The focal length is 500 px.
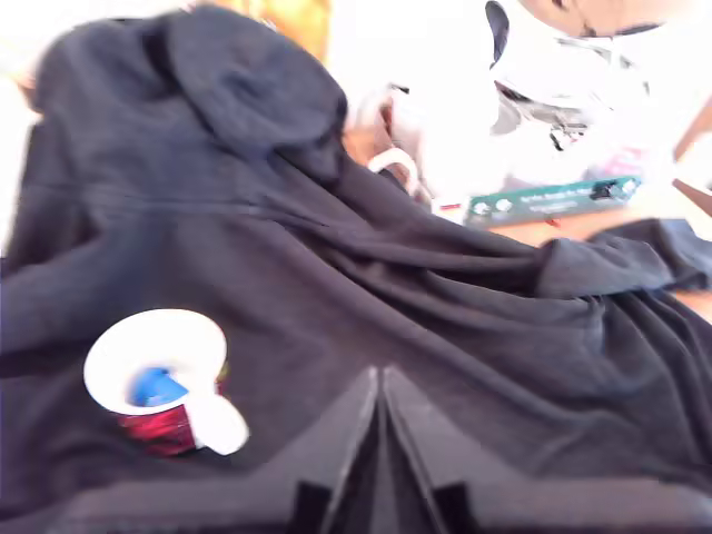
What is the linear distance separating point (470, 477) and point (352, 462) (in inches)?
0.88

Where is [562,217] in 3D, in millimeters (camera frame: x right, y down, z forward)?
(236, -56, 589)

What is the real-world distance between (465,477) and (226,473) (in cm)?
32.5

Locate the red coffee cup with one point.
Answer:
[168,428]

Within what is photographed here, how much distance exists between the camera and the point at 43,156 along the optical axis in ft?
1.319

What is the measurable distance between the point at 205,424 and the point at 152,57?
0.308 meters

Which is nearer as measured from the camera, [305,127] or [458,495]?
[458,495]

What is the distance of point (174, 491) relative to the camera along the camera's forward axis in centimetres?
5.7

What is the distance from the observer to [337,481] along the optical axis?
3.14 inches

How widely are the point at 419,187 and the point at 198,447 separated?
34.3 cm

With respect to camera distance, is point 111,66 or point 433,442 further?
point 111,66

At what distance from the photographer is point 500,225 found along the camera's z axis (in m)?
0.570

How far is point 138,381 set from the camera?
36.7 cm

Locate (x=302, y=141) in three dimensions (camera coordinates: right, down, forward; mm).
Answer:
(-55, -118, 482)

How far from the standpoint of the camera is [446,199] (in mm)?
544

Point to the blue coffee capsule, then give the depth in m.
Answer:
(157, 388), 0.363 m

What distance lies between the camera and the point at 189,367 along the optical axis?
0.390 meters

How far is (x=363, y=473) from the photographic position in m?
0.105

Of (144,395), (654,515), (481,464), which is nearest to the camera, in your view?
(654,515)
